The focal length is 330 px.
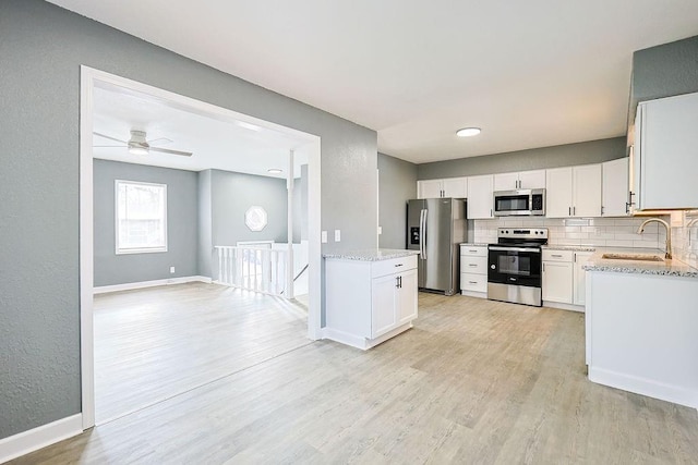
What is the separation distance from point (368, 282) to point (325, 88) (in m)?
1.86

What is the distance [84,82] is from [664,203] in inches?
149

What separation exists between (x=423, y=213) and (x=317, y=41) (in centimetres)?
409

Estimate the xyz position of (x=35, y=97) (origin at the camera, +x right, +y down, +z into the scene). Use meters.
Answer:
(-1.71, -0.74, 1.79)

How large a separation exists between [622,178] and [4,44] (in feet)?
20.1

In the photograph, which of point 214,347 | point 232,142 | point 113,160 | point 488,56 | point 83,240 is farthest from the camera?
point 113,160

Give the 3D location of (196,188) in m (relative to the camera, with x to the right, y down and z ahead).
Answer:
(-3.48, -1.00, 7.47)

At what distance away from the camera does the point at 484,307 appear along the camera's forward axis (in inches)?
191

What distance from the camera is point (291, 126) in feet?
10.5

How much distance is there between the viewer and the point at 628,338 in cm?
242

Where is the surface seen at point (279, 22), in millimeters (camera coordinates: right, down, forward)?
(-428, -1300, 2020)

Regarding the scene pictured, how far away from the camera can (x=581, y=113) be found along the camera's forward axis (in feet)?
11.9

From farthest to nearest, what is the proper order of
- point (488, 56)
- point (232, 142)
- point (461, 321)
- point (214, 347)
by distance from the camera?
1. point (232, 142)
2. point (461, 321)
3. point (214, 347)
4. point (488, 56)

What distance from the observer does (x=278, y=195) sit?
8.65 meters

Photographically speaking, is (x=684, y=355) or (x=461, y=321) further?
(x=461, y=321)

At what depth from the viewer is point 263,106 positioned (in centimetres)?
294

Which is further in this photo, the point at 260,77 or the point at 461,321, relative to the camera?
the point at 461,321

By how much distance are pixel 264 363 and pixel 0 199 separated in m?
2.11

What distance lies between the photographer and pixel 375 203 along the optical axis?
14.0 feet

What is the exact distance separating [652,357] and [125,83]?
159 inches

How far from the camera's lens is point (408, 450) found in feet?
5.84

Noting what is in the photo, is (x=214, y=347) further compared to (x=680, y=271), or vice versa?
(x=214, y=347)

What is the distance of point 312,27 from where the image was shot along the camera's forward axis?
2.07m
